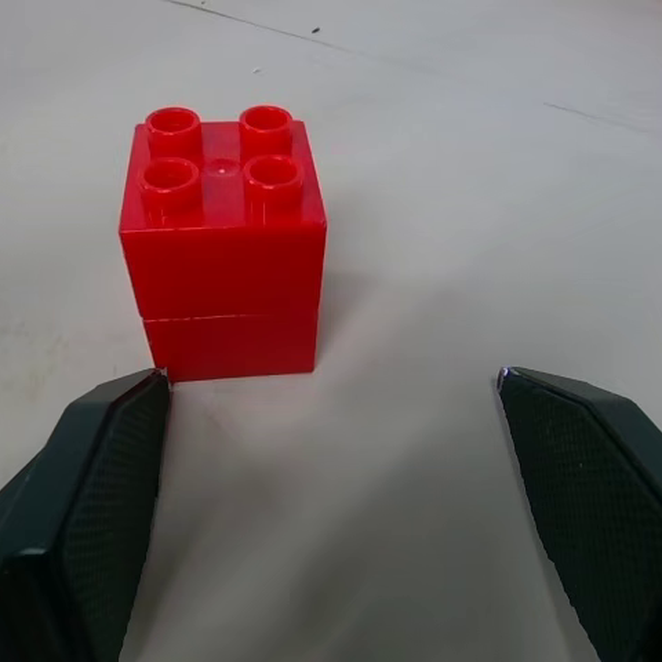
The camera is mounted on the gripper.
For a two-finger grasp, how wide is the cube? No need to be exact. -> The width across the cube works out to 31 millimeters.
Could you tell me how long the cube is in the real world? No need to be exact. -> The physical length of the cube comes to roughly 48 millimeters.
